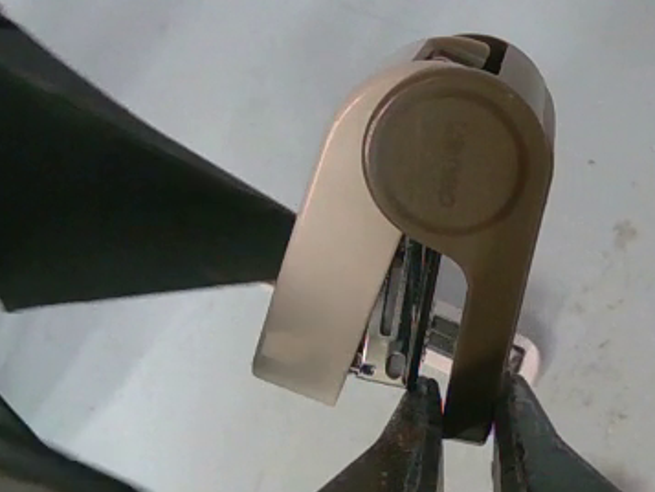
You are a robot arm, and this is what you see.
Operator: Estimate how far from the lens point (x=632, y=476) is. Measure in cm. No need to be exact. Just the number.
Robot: 31
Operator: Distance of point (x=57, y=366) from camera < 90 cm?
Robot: yep
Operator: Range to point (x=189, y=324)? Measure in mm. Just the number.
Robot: 450
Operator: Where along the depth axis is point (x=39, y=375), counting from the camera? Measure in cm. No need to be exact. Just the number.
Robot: 49
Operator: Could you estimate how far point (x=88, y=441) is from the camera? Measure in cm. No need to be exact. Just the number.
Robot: 46
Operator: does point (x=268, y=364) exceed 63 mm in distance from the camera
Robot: yep
